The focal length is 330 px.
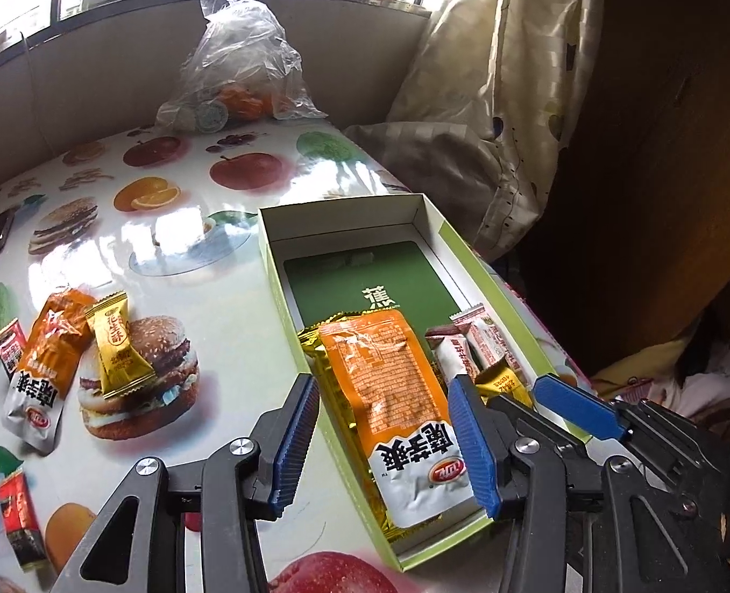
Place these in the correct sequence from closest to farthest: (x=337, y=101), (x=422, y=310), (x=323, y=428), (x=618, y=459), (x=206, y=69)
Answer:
(x=618, y=459), (x=323, y=428), (x=422, y=310), (x=206, y=69), (x=337, y=101)

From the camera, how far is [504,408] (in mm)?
137

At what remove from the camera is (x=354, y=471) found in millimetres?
149

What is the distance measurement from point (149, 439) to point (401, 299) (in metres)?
0.199

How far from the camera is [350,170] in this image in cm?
36.0

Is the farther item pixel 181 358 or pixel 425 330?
pixel 425 330

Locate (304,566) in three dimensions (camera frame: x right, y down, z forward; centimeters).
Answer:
(-3.3, 13.9, 12.6)

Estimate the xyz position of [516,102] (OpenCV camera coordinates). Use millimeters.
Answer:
(269, -352, 476)

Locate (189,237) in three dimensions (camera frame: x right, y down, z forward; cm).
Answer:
(-15.1, -5.1, 25.2)

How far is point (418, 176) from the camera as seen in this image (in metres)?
0.582

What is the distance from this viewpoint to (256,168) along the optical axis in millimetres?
335

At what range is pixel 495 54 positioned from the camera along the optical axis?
43.5 cm

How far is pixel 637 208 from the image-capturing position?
0.581m

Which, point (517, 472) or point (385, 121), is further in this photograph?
point (385, 121)

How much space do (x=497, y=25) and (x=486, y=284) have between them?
52.1 cm

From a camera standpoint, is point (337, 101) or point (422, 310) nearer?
point (422, 310)

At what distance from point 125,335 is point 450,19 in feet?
2.405

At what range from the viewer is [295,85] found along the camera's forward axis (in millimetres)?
360

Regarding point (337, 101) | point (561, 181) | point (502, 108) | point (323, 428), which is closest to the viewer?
point (323, 428)

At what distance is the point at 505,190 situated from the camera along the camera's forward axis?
22.62 inches

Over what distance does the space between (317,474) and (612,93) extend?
0.805m

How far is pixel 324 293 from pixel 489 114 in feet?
1.761

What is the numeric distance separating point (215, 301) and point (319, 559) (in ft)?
0.587
